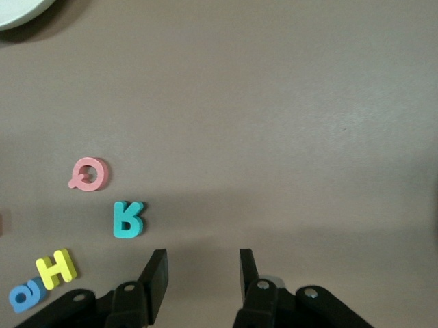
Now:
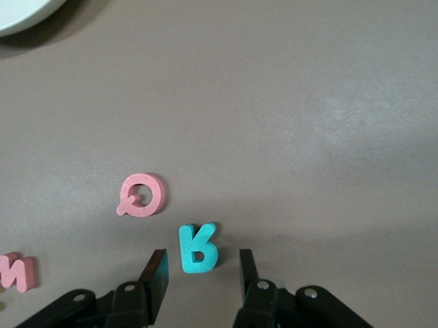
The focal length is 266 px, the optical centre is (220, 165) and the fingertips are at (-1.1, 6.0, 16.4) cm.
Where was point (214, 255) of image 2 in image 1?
[138, 226]
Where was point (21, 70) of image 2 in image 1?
[5, 59]
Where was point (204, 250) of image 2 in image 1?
[131, 221]
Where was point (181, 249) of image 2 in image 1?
[114, 219]
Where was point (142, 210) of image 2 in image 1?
[88, 186]
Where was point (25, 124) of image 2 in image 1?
[2, 105]
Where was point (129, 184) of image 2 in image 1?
[80, 165]
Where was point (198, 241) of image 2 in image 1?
[127, 214]
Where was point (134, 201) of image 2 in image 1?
[83, 178]
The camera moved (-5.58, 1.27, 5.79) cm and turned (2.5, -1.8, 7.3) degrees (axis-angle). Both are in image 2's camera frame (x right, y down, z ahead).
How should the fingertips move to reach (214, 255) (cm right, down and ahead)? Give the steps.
Same point in image 1: (138, 226)
Lens distortion: small
Without the rotation = (138, 226) rotated by (-2.5, 1.8, -7.3) degrees = (155, 247)
Shift in x = 155 - 214 = -59 px
Pixels from centre = 155 - 220 = -65 px
Depth = (focal length * move right - pixels from centre * move ahead) / shift = (266 * (-5.58) - (-65) * 5.79) / (-59) = (-1484.28 - (-376.35)) / (-59) = -1107.93 / (-59) = 18.8 cm
Right of the camera = (x - centre x) * depth / focal length = (214 - 220) * 18.8 / 266 = -0.4 cm
Down from the camera = (y - centre y) * depth / focal length = (255 - 165) * 18.8 / 266 = 6.4 cm
From the fingertips = (right, down, depth) - fingertips = (-0.4, 6.4, 18.8) - (-1.1, 6.0, 16.4) = (0.7, 0.4, 2.4) cm
Would closing now pinch that exact spot? no
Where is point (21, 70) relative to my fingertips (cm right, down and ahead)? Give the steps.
Same point in image 1: (5, 59)
Lens distortion: small
Without the rotation = (5, 59) rotated by (-2.5, 1.8, -7.3) degrees = (11, 101)
Shift in y = 101 - 70 = 31 px
Pixels from centre = 101 - 165 = -64 px
Depth = (focal length * move down - pixels from centre * move ahead) / shift = (266 * 1.27 - (-64) * 5.79) / 31 = (337.82 - (-370.56)) / 31 = 708.38 / 31 = 22.9 cm
Right of the camera ≈ -17.4 cm
Down from the camera ≈ -8.3 cm
From the fingertips = (right, down, depth) - fingertips = (-17.4, -8.3, 22.9) - (-1.1, 6.0, 16.4) = (-16.3, -14.3, 6.5) cm
Would closing now pinch that exact spot? no
